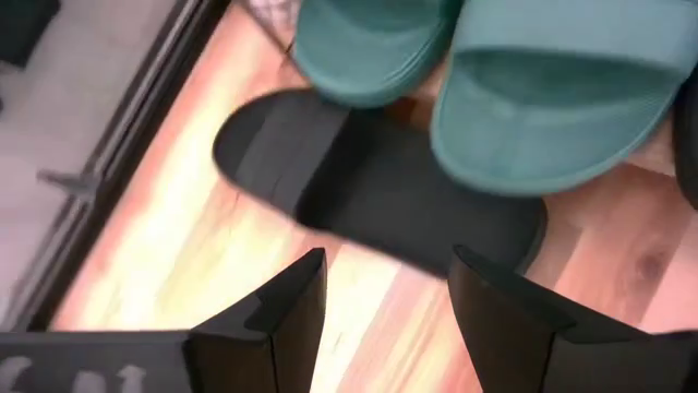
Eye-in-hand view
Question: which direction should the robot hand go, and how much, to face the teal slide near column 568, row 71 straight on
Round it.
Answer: 9 centimeters to the right, then 6 centimeters up

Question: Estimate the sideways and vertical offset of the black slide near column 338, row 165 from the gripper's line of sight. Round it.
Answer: 2 centimeters to the left, then 0 centimeters up

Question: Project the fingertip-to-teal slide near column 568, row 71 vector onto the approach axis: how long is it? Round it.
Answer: 8 centimeters

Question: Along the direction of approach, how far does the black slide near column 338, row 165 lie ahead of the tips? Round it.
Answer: 12 centimeters

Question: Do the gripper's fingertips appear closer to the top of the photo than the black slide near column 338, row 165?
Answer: no

